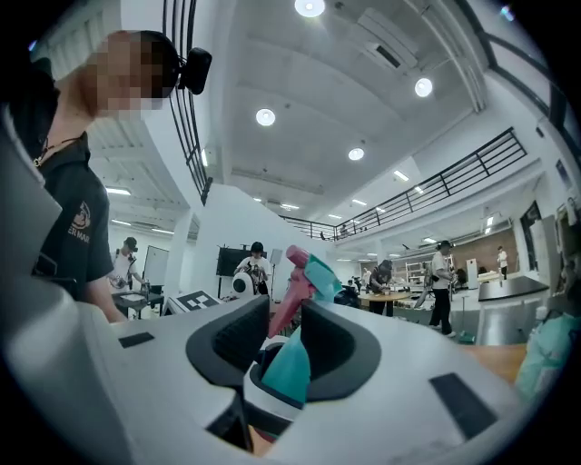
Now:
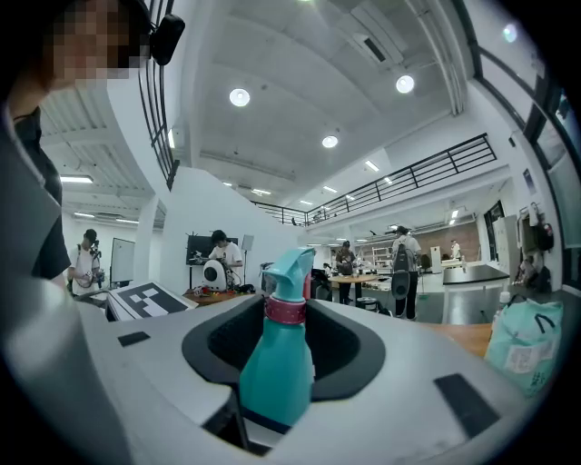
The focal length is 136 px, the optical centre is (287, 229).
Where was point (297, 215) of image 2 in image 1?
[326, 230]
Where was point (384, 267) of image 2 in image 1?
[418, 284]
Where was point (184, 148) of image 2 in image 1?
[217, 166]
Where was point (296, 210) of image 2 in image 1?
[325, 224]
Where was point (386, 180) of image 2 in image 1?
[417, 189]
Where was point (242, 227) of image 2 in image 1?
[271, 241]
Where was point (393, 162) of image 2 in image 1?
[422, 170]
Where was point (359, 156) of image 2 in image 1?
[387, 167]
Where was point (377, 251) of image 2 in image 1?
[410, 266]
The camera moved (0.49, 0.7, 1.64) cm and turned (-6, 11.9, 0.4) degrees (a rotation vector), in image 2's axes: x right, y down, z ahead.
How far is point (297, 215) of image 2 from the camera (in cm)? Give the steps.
Same point in image 1: (326, 230)
Lens distortion: small
With the camera's turn undone = (326, 230) rotated by (6, -11.9, -0.4) degrees = (297, 216)
Shift in y = 216 - 215 = 1 px, too small to triangulate
Depth: about 637.5 cm
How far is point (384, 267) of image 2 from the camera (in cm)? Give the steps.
Same point in image 1: (418, 284)
Lens distortion: too large to triangulate
Depth: about 345.4 cm
